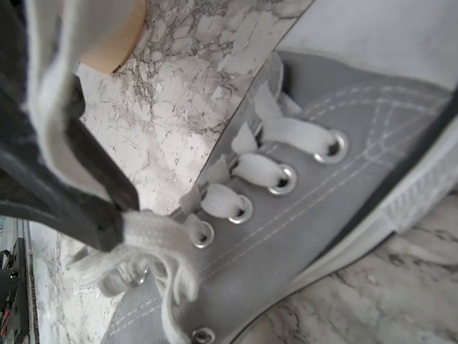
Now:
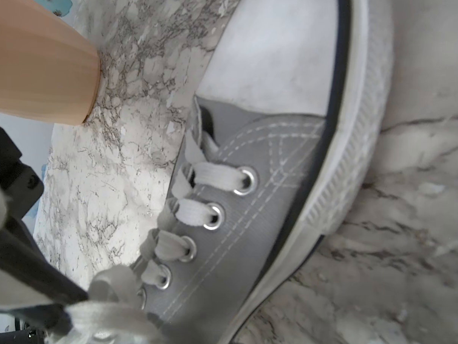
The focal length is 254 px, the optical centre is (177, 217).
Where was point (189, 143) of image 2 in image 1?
[262, 98]
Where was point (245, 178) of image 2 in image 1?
[334, 144]
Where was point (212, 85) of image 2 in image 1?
[308, 37]
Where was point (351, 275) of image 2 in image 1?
[409, 283]
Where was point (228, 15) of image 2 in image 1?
out of view
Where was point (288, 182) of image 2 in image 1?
[385, 159]
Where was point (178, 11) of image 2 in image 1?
out of view
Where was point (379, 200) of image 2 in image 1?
out of view
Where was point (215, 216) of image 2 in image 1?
[284, 180]
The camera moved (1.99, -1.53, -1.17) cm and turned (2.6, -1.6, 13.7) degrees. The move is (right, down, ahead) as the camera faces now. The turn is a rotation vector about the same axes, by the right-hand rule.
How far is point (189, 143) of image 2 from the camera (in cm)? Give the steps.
Match in image 1: (262, 98)
Lens distortion: small, but non-square pixels can throw off triangulation
Depth ≈ 11.1 cm
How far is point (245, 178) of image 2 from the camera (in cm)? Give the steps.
Match in image 1: (334, 144)
Lens distortion: small, but non-square pixels can throw off triangulation
Depth ≈ 8.9 cm
